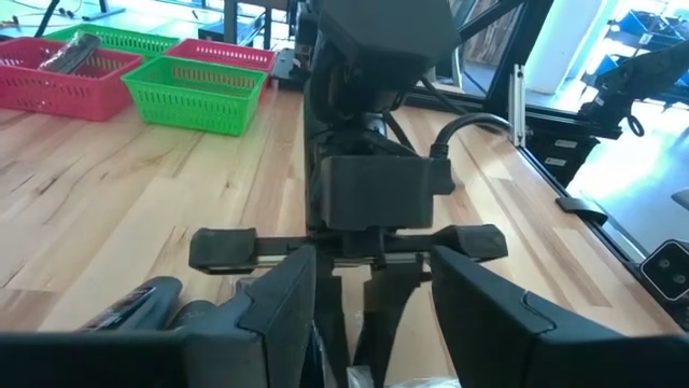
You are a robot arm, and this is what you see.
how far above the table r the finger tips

Around 6 inches.

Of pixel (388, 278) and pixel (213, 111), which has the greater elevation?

Pixel (388, 278).

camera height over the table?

Around 9 inches.

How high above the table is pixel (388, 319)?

Around 2 inches.

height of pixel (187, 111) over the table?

Around 1 inch.

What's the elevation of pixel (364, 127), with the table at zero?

Around 5 inches.

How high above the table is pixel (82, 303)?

Around 0 inches.

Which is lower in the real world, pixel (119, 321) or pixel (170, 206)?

Pixel (170, 206).

